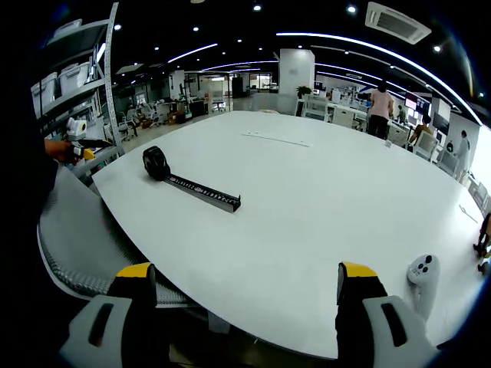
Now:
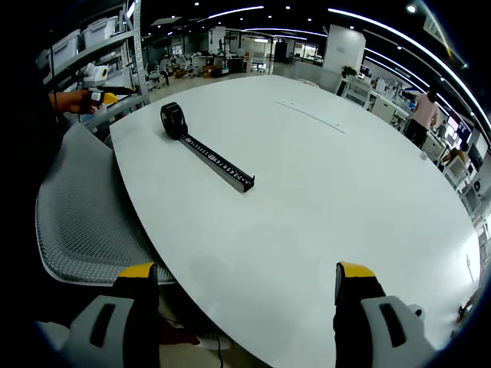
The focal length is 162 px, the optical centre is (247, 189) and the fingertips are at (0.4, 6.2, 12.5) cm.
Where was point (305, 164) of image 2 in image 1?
[281, 179]
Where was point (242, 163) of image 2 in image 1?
[225, 190]
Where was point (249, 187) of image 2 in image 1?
[237, 207]
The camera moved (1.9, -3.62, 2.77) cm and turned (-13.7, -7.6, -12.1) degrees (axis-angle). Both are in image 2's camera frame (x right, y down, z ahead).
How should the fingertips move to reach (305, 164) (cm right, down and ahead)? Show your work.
Same point in image 1: (281, 179)
Lens distortion: too large to triangulate
Depth ≈ 32.8 cm
Right of the camera ≈ 12.4 cm
Down from the camera ≈ -5.4 cm
Offset = (right, down, depth) - fingertips = (12.4, -5.4, 32.8) - (0.4, 6.2, 12.5) = (12.0, -11.6, 20.3) cm
Between the fingers? no
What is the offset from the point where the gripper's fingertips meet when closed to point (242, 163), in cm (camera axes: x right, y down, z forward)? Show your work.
Same point in image 1: (225, 190)
Lens distortion: small
Corrected for the turn = (225, 190) rotated by (13.7, 7.6, 12.1) degrees = (251, 148)
Shift in y = 148 - 163 = -15 px
Pixels from centre = 148 - 189 = -41 px
Depth = (focal length × move down - pixels from centre × move ahead) / shift = (162 × (-3.62) - (-41) × 2.77) / (-15) = (-586.44 - (-113.57)) / (-15) = -472.87 / (-15) = 31.5 cm
Right of the camera = (x - centre x) × depth / focal length = (242 - 247) × 31.5 / 162 = -1.0 cm
Down from the camera = (y - centre y) × depth / focal length = (163 - 189) × 31.5 / 162 = -5.1 cm
Offset = (right, down, depth) - fingertips = (-1.0, -5.1, 31.5) - (0.4, 6.2, 12.5) = (-1.4, -11.3, 19.0) cm
Between the fingers? no
